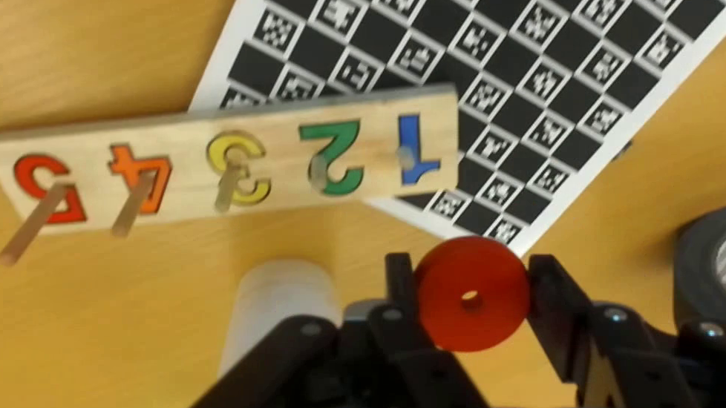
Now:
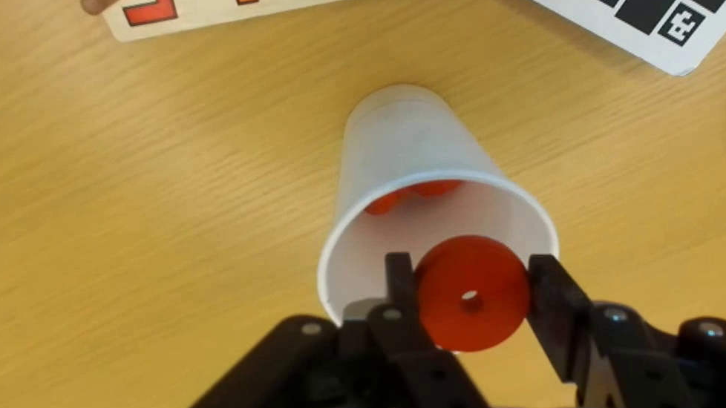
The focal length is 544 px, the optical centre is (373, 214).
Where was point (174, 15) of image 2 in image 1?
[83, 219]
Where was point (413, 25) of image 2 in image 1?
[293, 218]
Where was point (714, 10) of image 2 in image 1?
[529, 223]
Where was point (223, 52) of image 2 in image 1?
[130, 235]
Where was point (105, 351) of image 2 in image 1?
out of view
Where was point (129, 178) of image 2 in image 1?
[43, 322]
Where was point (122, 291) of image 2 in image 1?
[34, 405]
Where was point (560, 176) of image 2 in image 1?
hidden
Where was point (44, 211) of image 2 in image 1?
out of view
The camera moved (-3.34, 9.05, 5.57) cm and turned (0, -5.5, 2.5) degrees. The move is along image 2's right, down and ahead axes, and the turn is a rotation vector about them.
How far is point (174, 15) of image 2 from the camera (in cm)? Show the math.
Match in image 1: (83, 219)
Lens distortion: small
Without the rotation = (83, 219) rotated by (0, 5.5, -2.5) degrees = (147, 230)
Disparity in y = 230 - 15 = 215 px
Pixels from centre = 230 - 214 = 16 px
Depth = (focal length * move down - pixels from centre * move ahead) / disparity = (544 * 9.05 - 16 * 5.57) / 215 = (4923.2 - 89.12) / 215 = 4834.08 / 215 = 22.5 cm
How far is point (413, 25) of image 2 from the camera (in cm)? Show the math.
Match in image 1: (293, 218)
Lens distortion: small
Without the rotation = (293, 218) rotated by (0, 5.5, -2.5) degrees = (346, 220)
Disparity in y = 220 - 25 = 195 px
Pixels from centre = 220 - 214 = 6 px
Depth = (focal length * move down - pixels from centre * move ahead) / disparity = (544 * 9.05 - 6 * 5.57) / 195 = (4923.2 - 33.42) / 195 = 4889.78 / 195 = 25.1 cm
